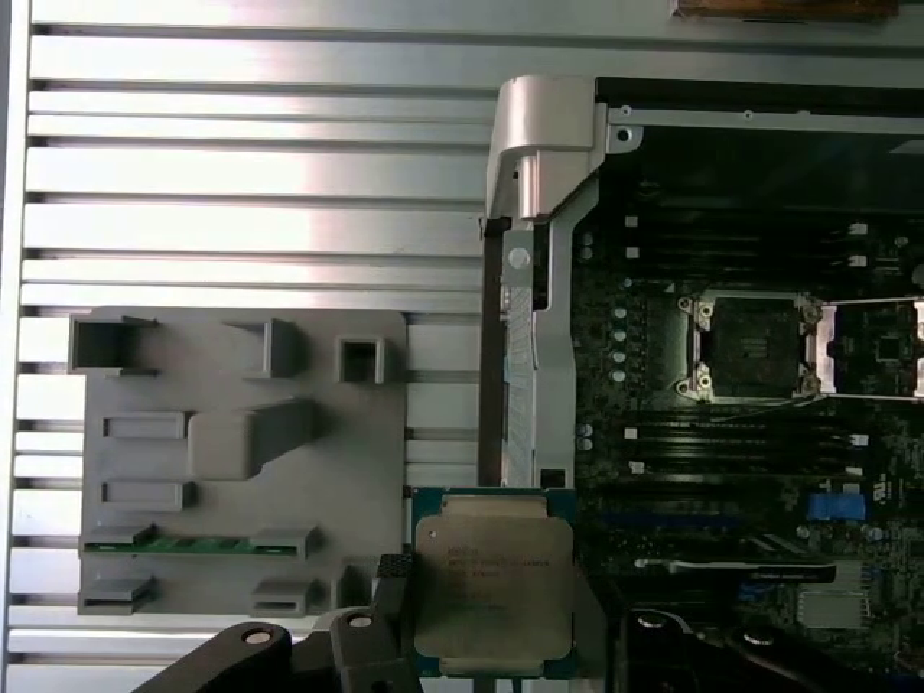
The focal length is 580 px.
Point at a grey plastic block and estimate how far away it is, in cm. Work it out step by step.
Pixel: (233, 443)
Edges: (246, 410), (255, 473)
Size in pixels = √((255 - 246)² + (473 - 410)²) = 64 px
True size ≈ 2.8 cm
Depth = focal length × true size / size in pixels = 580 × 2.8 / 64 = 25.4 cm
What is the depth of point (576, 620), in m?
0.144
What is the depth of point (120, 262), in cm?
39.9
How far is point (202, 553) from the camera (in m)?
0.360
